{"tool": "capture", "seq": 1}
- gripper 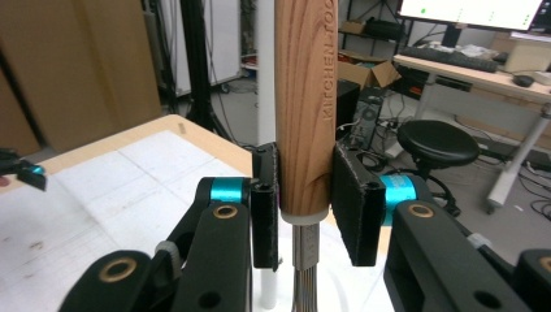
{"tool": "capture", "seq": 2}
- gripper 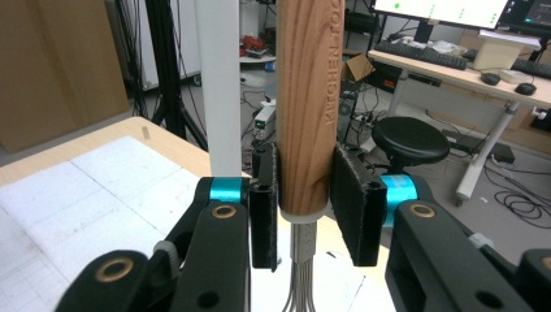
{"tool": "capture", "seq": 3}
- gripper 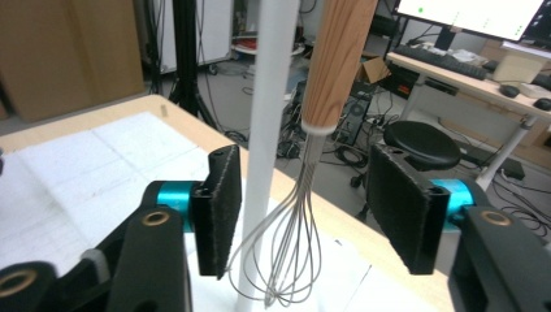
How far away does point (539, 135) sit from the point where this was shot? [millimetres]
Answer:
Point (539, 135) is at a depth of 1846 millimeters.
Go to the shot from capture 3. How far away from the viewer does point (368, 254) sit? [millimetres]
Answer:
Along the camera's viewing axis, point (368, 254) is 430 millimeters out.
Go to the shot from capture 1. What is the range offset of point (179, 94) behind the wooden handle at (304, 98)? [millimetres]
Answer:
Relative to the wooden handle at (304, 98), point (179, 94) is further back by 1975 millimeters.
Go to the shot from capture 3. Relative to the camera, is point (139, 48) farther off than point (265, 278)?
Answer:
Yes
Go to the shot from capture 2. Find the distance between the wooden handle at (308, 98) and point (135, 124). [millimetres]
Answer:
The wooden handle at (308, 98) and point (135, 124) sit about 743 millimeters from each other.
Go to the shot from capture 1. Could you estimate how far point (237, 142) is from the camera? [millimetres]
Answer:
Seen from the camera, point (237, 142) lies at a depth of 1897 millimeters.
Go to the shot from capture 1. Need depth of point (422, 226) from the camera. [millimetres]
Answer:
Point (422, 226) has a depth from the camera of 62 millimeters.
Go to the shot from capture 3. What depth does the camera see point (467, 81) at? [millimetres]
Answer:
The camera is separated from point (467, 81) by 1250 millimeters.
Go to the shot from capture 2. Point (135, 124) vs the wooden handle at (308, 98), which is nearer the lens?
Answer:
In the comparison between point (135, 124) and the wooden handle at (308, 98), the closer to the camera is the wooden handle at (308, 98).
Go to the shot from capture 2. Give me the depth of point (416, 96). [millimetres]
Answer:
Point (416, 96) appears at a camera distance of 1804 millimeters.
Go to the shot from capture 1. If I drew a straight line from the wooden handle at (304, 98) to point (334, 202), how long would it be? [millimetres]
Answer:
The actual distance between the wooden handle at (304, 98) and point (334, 202) is close to 37 millimeters.
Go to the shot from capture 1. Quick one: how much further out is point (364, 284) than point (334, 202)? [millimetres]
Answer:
Taking point (334, 202) as the reference, point (364, 284) is farther away by 291 millimeters.
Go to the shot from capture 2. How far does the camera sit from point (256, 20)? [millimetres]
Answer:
Along the camera's viewing axis, point (256, 20) is 3058 millimeters out.
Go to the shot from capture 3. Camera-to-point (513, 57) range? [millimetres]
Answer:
Looking through the camera, point (513, 57) is about 1220 millimeters away.
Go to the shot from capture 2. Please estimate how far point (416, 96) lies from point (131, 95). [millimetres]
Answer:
The real-world distance between point (416, 96) and point (131, 95) is approximately 1991 millimeters.
